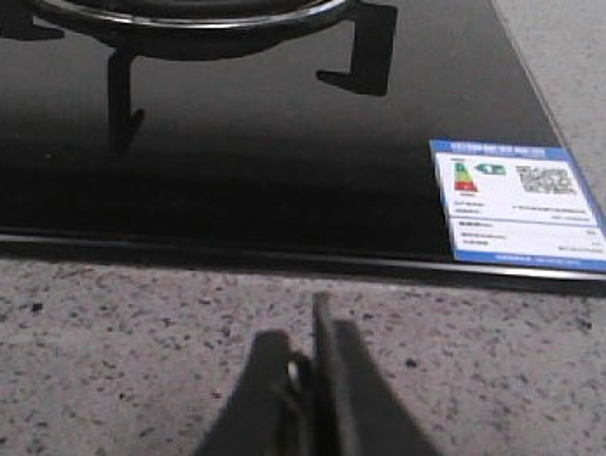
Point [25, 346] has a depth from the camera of 8 in.
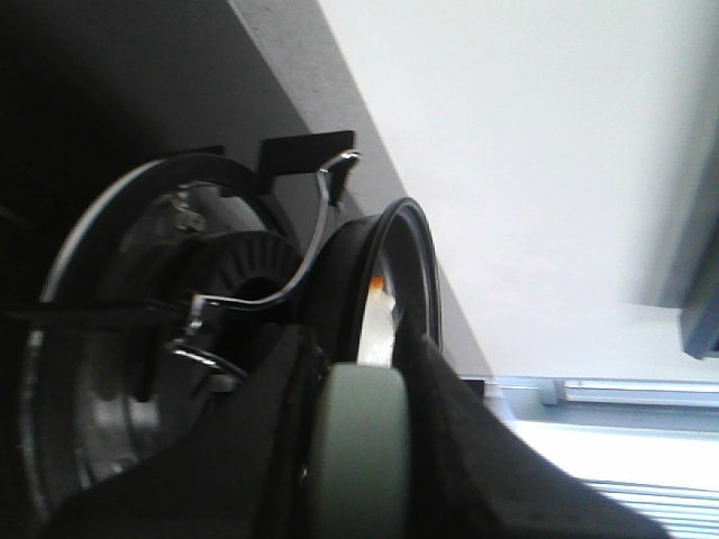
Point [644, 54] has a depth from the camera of 16 in.
